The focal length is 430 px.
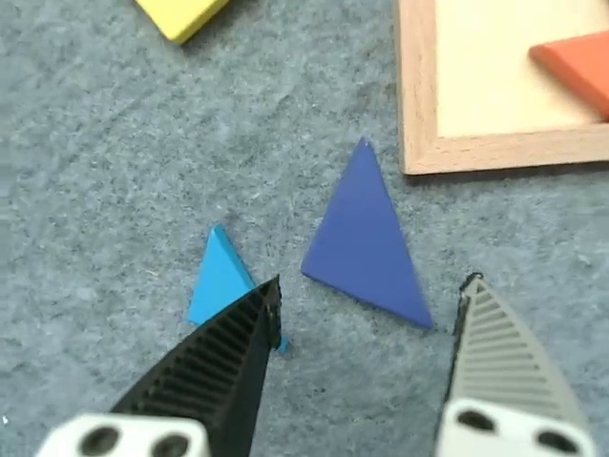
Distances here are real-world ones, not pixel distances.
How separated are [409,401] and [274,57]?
0.417 ft

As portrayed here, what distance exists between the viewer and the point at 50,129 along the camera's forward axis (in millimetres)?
135

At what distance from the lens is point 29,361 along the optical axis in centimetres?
16.0

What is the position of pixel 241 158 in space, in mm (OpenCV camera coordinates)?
(-20, -22, 135)

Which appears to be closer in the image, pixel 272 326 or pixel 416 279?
pixel 272 326

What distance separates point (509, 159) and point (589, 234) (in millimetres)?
42

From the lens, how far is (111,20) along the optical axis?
12.5cm

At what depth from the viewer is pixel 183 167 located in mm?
137

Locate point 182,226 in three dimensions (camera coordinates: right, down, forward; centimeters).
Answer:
(-4.0, -0.1, 14.3)

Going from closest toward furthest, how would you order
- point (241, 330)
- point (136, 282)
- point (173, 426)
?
point (173, 426) < point (241, 330) < point (136, 282)

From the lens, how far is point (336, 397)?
160 mm

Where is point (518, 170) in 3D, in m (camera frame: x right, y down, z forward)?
(0.066, -0.018, 0.134)

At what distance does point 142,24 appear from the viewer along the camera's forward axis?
12.5 centimetres

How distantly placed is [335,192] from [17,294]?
117 millimetres

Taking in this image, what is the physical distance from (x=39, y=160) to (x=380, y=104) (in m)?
0.108

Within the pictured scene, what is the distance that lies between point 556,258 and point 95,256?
153 mm

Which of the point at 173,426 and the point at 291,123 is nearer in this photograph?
the point at 173,426

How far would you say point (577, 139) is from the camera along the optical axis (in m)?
0.122

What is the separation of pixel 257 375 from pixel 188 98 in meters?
0.083

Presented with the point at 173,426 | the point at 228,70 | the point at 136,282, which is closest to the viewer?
the point at 173,426

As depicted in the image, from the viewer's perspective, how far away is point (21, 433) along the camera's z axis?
0.171 m

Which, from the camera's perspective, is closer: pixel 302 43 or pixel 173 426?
pixel 173 426

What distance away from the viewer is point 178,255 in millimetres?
146
